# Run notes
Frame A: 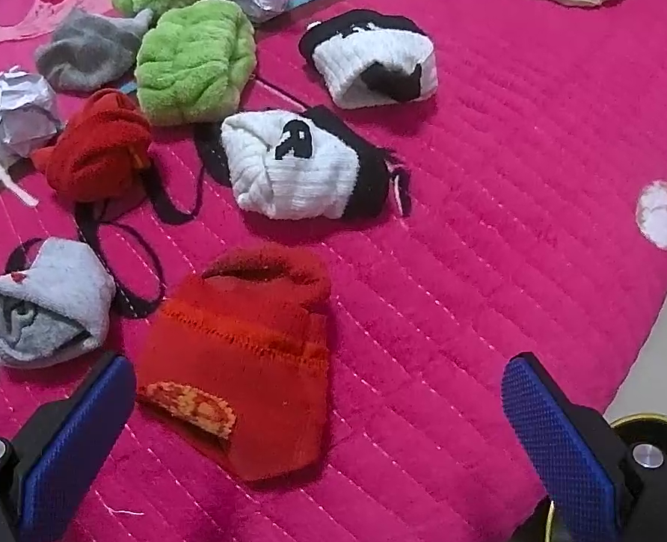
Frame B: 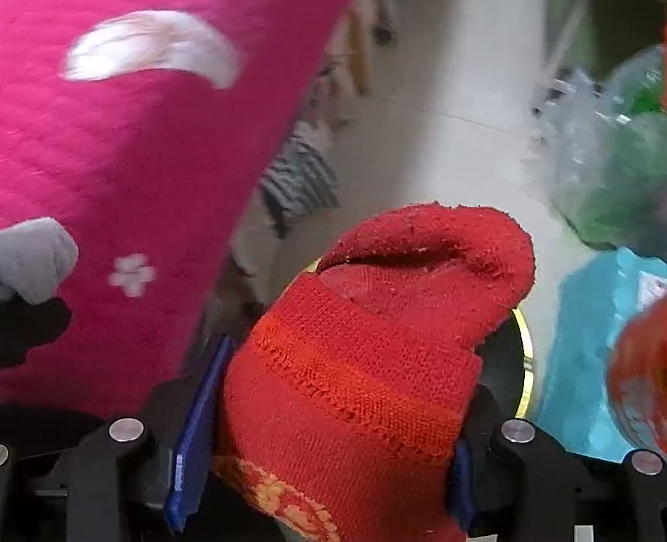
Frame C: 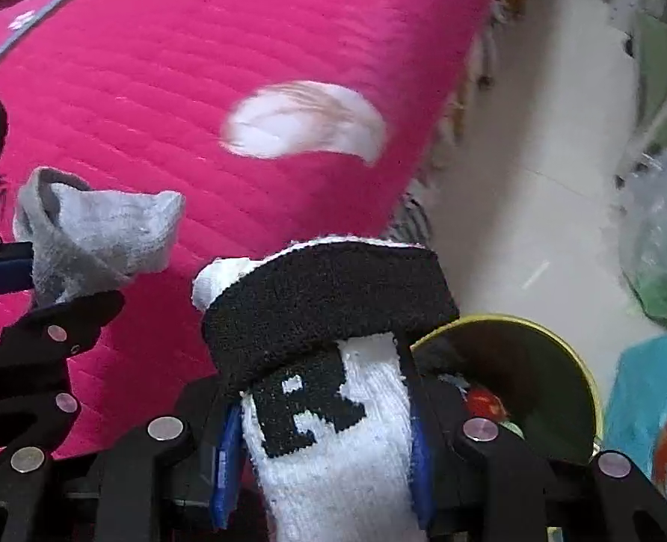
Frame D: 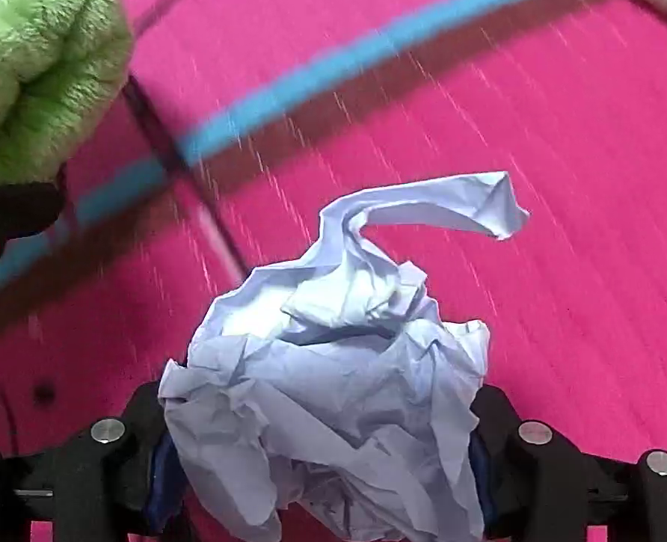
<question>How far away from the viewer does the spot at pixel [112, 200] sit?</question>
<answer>15.1 cm</answer>
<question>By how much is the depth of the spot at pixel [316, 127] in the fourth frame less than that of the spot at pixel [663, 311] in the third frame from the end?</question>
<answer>19.2 cm</answer>
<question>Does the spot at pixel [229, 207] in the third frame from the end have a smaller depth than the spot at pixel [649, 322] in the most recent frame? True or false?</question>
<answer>false</answer>
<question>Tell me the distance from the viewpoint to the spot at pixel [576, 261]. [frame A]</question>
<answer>22.2 cm</answer>
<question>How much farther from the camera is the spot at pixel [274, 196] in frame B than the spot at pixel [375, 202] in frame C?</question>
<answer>13.4 cm</answer>
